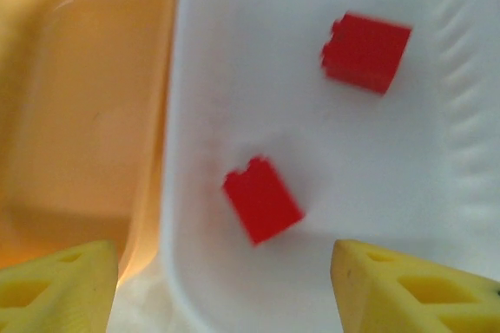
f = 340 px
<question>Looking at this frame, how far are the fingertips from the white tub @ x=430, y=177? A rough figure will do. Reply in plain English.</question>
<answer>The straight-line distance between the gripper tips and the white tub @ x=430, y=177 is 6 inches.</answer>
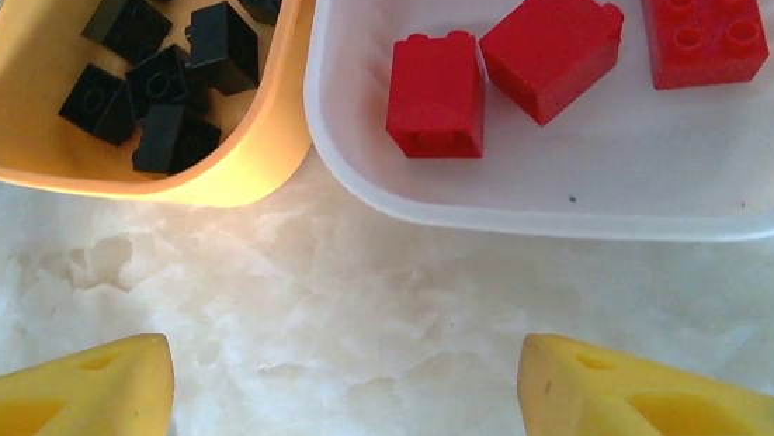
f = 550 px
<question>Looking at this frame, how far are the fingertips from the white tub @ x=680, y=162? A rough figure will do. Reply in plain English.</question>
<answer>The straight-line distance between the gripper tips and the white tub @ x=680, y=162 is 6 inches.</answer>
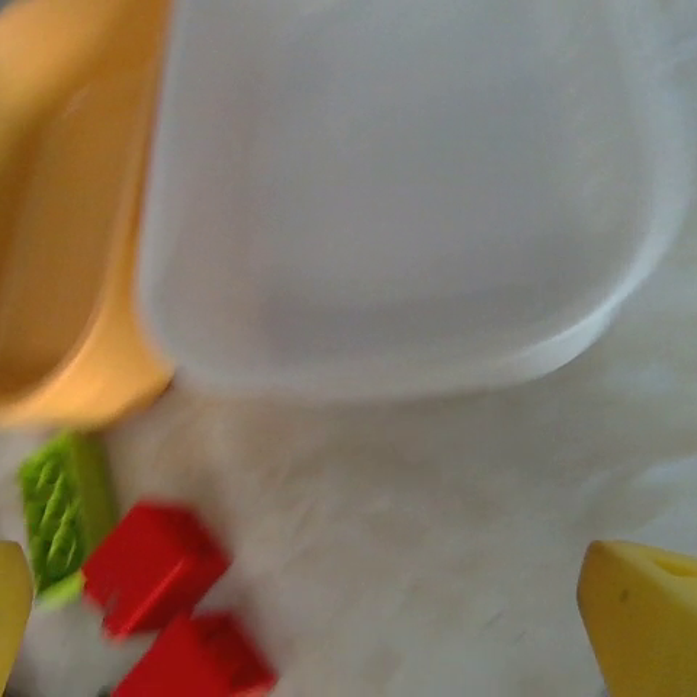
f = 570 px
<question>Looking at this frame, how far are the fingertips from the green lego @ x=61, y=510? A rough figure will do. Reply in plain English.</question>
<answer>The straight-line distance between the gripper tips and the green lego @ x=61, y=510 is 7 inches.</answer>
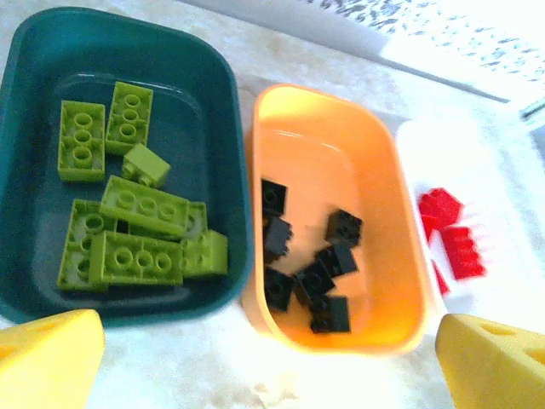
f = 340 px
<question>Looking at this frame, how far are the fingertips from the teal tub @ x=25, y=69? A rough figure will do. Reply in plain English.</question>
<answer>The straight-line distance between the gripper tips and the teal tub @ x=25, y=69 is 10 inches.</answer>
